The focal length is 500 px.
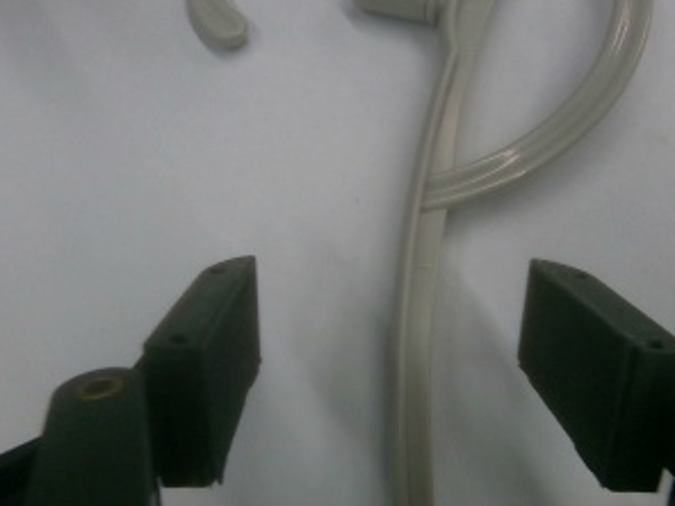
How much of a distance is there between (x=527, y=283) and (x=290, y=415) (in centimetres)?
6.5

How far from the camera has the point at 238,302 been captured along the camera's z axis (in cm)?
8.5

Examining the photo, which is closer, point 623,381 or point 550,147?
point 623,381

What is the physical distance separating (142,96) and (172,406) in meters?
0.114

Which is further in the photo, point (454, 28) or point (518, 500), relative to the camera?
point (454, 28)

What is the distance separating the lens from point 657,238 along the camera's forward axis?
0.126m

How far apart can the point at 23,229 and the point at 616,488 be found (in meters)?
0.154

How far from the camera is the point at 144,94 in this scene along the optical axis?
0.495 feet

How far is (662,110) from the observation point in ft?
0.448

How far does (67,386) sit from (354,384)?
71 mm

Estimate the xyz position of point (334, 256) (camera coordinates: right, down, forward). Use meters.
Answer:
(-0.001, 0.001, 0.132)

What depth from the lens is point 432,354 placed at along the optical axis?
0.122 meters

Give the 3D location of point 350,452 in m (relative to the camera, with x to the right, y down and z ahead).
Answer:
(0.003, 0.048, 0.118)

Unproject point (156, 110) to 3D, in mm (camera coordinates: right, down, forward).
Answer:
(-54, -43, 149)

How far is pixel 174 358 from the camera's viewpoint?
0.066 meters

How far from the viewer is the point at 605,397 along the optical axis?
0.236 ft

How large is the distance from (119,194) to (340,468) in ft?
0.314

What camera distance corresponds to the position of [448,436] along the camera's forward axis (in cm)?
11.7

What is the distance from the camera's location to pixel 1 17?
164mm

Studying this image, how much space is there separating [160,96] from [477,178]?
0.096 m

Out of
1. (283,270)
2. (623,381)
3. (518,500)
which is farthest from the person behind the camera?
(283,270)

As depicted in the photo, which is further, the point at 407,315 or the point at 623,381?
the point at 407,315

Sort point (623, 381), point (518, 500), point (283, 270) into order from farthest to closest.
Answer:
point (283, 270) > point (518, 500) > point (623, 381)
